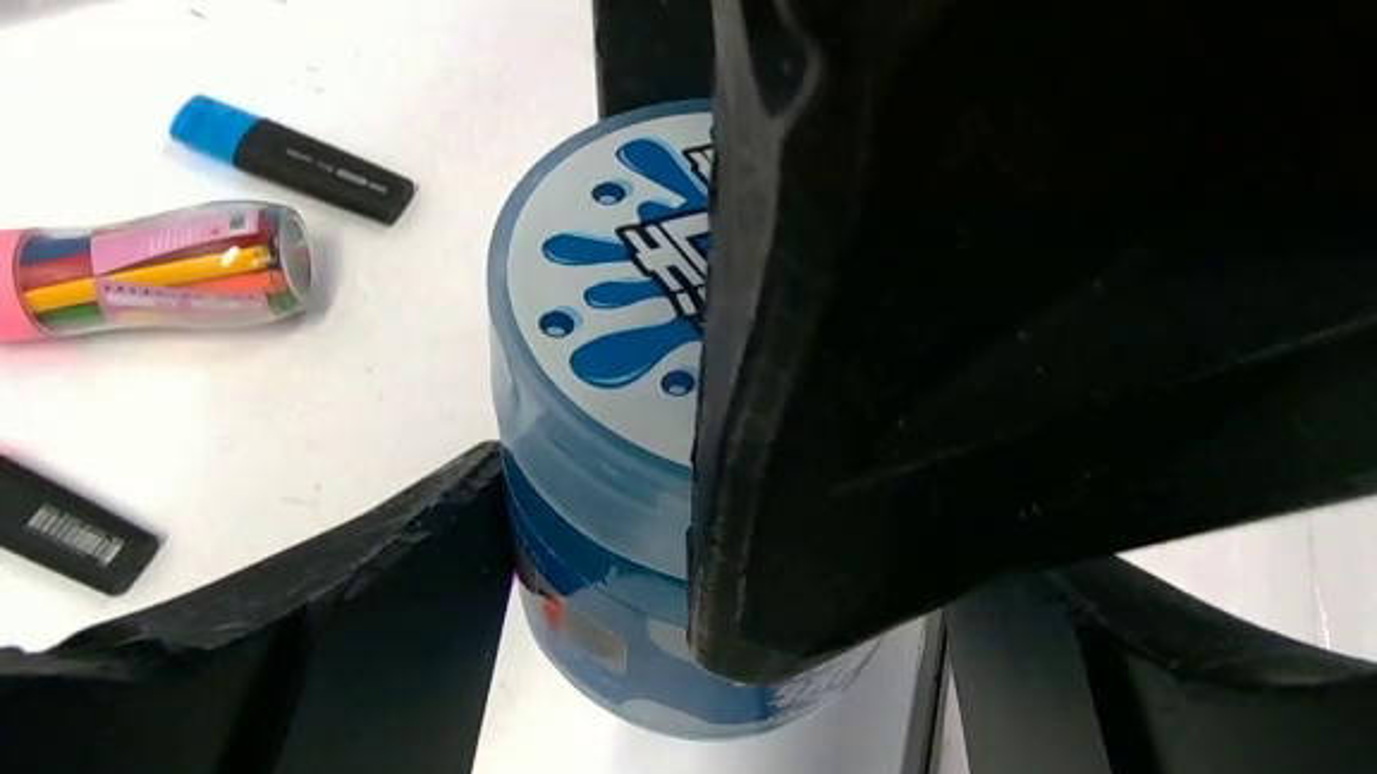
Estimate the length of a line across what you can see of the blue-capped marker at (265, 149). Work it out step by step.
True size ≈ 10.9 cm
Edge pixels: (177, 114), (408, 206)
Size in the image = √((408 − 177)² + (206 − 114)²) = 249 px
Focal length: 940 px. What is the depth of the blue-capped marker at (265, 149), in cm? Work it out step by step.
Depth = focal length × true size / size in the image = 940 × 10.9 / 249 = 41.1 cm
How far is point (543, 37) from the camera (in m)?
0.473
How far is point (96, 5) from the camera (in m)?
0.445
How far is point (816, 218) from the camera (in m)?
0.049
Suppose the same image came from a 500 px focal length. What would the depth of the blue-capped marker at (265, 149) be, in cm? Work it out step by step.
Depth = focal length × true size / size in the image = 500 × 10.9 / 249 = 21.9 cm
